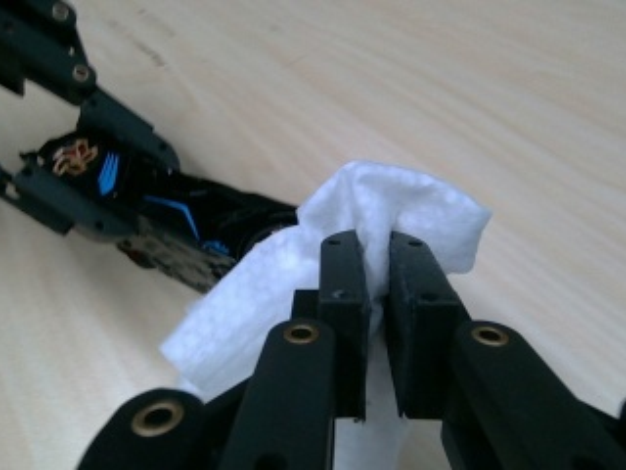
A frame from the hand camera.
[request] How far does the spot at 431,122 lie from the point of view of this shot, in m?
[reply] Depth: 0.235 metres.
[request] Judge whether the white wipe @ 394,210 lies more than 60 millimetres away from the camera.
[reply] yes
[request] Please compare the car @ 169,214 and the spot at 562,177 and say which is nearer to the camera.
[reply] The car @ 169,214 is closest.
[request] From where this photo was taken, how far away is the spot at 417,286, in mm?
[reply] The spot at 417,286 sits about 75 millimetres away.
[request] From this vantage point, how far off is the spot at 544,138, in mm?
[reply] Maybe 219 millimetres.
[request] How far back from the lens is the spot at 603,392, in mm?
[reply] Close to 148 millimetres.
